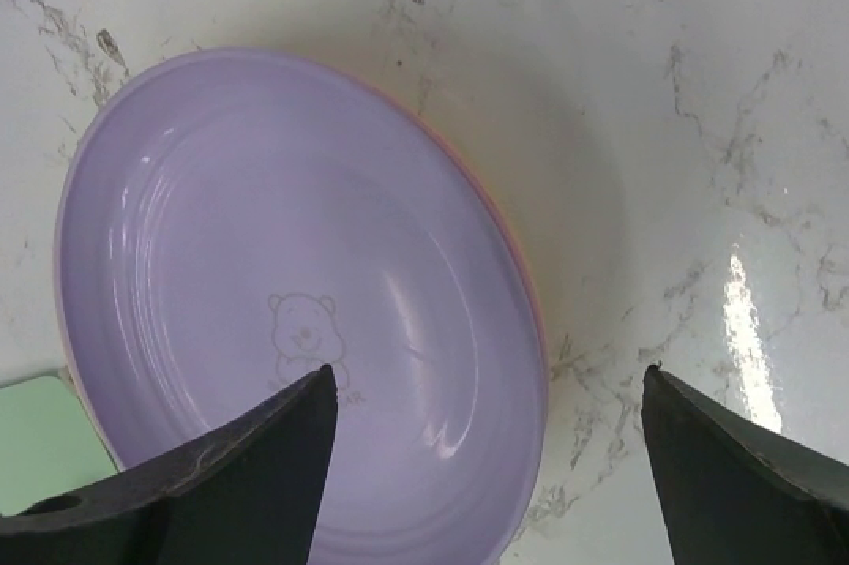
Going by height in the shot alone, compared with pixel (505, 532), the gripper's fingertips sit higher.
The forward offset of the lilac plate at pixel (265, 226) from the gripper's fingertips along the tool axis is 94 mm.
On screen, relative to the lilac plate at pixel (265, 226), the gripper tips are lower.
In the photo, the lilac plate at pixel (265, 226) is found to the left of the gripper.
